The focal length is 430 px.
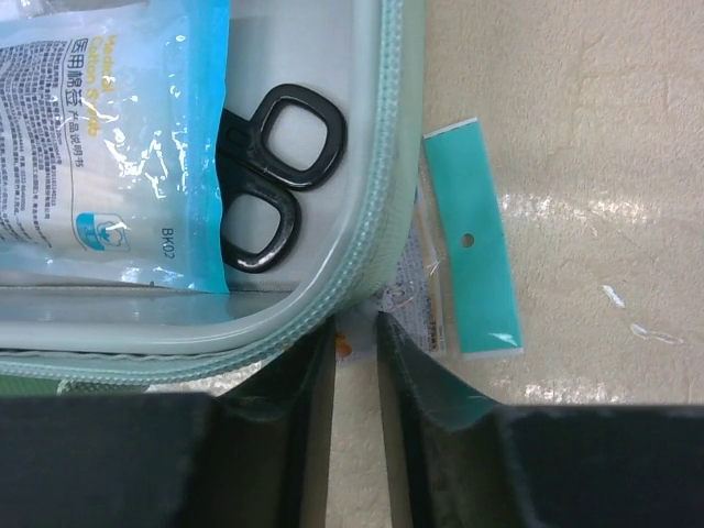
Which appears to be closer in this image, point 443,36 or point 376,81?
point 376,81

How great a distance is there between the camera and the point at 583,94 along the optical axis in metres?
0.14

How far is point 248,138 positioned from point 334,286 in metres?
0.08

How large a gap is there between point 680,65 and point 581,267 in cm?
7.2

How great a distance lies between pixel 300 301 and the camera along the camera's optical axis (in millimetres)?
92

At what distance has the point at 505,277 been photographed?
0.15 metres

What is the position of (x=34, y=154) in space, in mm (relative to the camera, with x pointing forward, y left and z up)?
(140, 107, 38)

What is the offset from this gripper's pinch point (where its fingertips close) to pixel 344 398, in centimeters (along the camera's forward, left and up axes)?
(1.7, 0.5, -3.1)

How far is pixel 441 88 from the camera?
0.15m

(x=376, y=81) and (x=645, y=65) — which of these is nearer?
(x=376, y=81)

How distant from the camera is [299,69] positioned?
145mm

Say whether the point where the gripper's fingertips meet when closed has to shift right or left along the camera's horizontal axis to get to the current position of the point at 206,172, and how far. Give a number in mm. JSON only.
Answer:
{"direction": "left", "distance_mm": 47}

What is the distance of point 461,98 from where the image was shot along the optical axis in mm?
151

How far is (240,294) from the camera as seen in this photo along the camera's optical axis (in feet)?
0.50

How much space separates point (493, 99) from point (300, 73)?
6.7cm

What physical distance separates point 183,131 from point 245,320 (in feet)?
0.24

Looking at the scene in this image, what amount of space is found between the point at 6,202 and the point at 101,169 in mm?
38

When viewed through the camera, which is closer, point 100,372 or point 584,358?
point 100,372

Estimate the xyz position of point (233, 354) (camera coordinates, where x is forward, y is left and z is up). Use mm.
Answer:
(97, 28, -19)

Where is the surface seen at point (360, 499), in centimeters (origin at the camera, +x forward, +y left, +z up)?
(16.8, 0.0, -9.0)

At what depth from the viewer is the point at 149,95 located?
13.3 centimetres

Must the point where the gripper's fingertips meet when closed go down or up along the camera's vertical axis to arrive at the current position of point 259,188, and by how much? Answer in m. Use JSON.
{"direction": "up", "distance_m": 0.046}

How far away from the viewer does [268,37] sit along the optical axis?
0.477 feet

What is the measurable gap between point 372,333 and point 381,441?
0.140 feet

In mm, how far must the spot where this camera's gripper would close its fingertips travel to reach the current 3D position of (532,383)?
67
